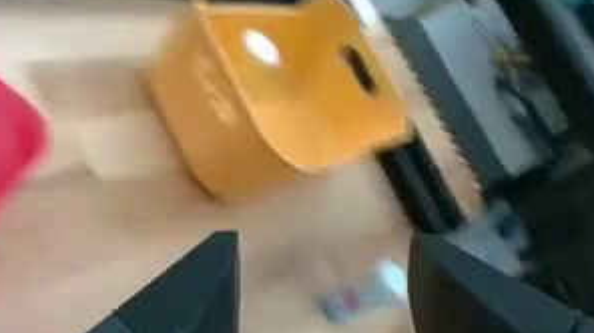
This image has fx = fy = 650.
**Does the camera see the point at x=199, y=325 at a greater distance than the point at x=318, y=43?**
no

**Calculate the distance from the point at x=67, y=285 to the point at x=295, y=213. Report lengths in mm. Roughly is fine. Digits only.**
209

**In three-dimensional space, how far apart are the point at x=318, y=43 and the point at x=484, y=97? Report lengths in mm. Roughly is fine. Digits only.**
2945

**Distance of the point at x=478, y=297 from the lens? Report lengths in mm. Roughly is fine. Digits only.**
81

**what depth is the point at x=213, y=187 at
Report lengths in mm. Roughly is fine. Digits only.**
433

